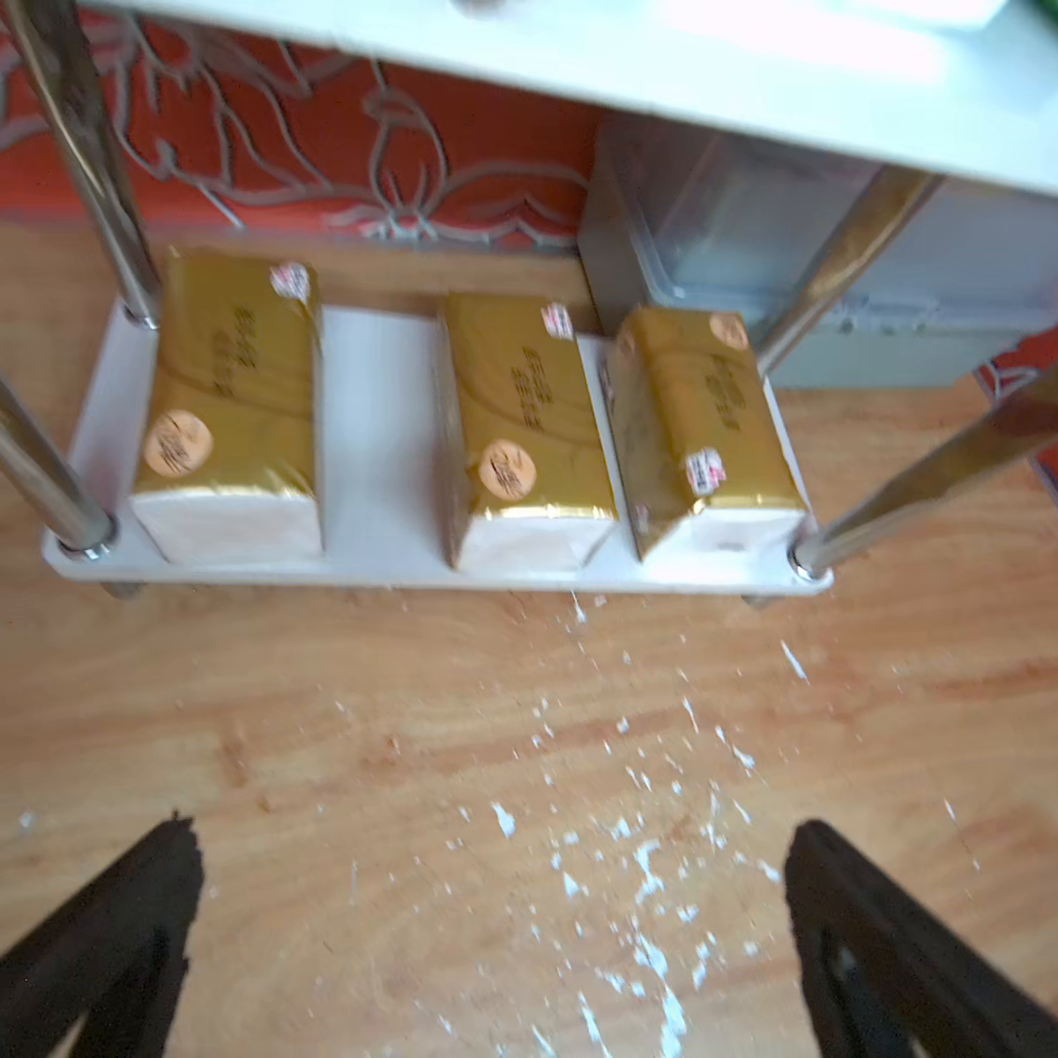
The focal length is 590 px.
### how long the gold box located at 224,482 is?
about 16.3 centimetres

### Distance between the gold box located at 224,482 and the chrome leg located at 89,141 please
about 18.2 centimetres

